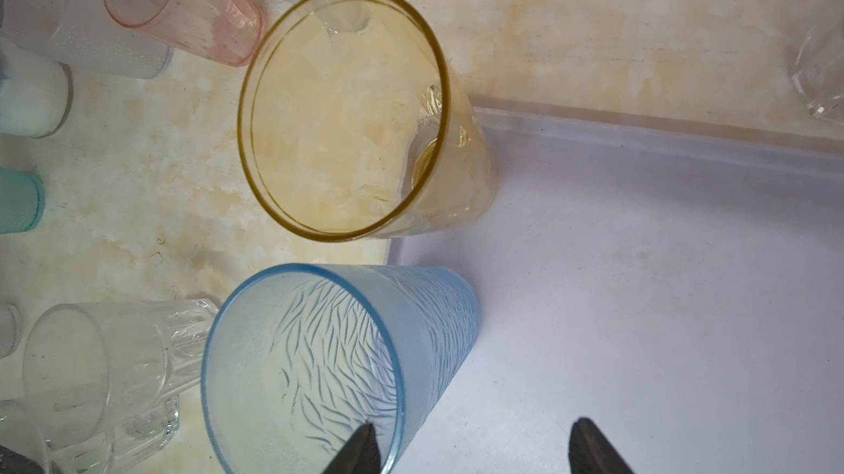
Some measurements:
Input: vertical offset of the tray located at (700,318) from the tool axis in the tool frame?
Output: down 5.1 cm
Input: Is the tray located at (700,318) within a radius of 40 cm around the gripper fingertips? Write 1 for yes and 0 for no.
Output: 1
